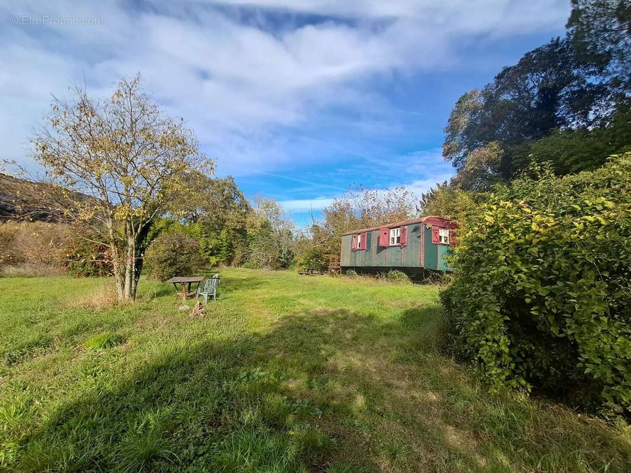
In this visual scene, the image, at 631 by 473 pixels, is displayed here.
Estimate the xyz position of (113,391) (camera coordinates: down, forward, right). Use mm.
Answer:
(1473, 2492, -1911)

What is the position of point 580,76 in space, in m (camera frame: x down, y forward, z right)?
(-8.53, 14.00, 14.14)

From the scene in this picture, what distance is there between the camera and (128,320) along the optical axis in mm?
4941

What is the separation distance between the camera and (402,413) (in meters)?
2.40

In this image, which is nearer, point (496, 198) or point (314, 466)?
point (314, 466)

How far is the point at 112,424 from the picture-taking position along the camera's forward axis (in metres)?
2.05

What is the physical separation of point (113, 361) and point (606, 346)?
15.5 feet

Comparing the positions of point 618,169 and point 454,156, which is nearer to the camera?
point 618,169

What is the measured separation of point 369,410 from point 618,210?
2553 mm

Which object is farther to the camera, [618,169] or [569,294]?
[618,169]

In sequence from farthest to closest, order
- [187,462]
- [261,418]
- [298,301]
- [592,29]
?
[592,29] → [298,301] → [261,418] → [187,462]

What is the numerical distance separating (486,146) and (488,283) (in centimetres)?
1643

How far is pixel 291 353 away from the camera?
3.71m

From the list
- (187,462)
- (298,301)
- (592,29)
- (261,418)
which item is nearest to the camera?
(187,462)

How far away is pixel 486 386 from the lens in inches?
107

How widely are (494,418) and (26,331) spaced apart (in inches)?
247

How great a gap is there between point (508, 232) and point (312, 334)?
3.28 meters

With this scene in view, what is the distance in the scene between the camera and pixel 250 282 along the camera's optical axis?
476 inches

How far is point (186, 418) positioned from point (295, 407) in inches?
36.2

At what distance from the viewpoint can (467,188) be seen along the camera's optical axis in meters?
16.7

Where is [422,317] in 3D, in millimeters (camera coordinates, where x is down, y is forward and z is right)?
(1622, 5238, 2129)

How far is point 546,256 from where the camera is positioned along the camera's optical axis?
2236 mm

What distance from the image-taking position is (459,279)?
3.19m
